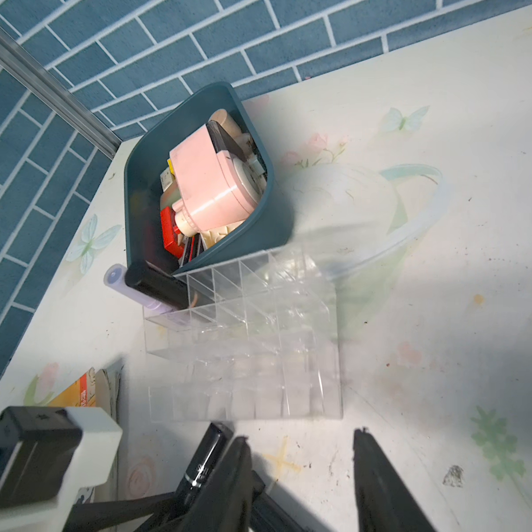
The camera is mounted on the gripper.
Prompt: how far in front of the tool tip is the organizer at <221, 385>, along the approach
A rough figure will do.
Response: roughly 5 in

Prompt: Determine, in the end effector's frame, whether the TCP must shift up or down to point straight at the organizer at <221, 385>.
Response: down

